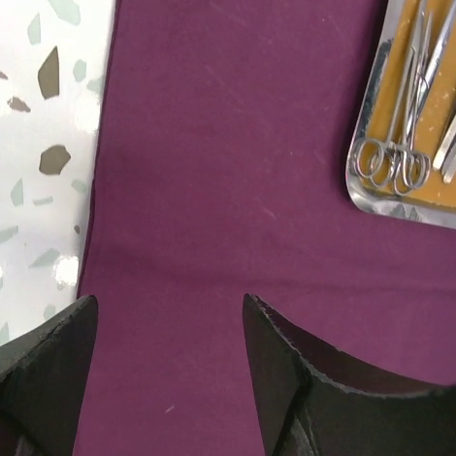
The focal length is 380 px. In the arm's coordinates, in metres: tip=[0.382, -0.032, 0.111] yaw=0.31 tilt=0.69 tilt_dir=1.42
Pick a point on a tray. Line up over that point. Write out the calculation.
Tray: at (360, 189)
Going straight down, the gripper lands at: (123, 241)
Gap right in the image ~ 0.176 m
Gap up in the image ~ 0.029 m
Image right, in the arm's axes = (cos(yaw), sin(yaw)) = (cos(0.31), sin(0.31)) = (0.952, 0.305)
Image up, in the arm's axes = (-sin(yaw), cos(yaw)) = (-0.305, 0.952)
Move = gap right * image right + gap up * image up = 0.176 * (0.952, 0.305) + 0.029 * (-0.305, 0.952) = (0.159, 0.081) m
Target = tip + move = (0.382, -0.032) + (0.159, 0.081) = (0.541, 0.049) m
Length of the move = sqrt(0.159**2 + 0.081**2) = 0.178 m
Lined up before the move (within 0.02 m)? 0.178 >= 0.02, so no
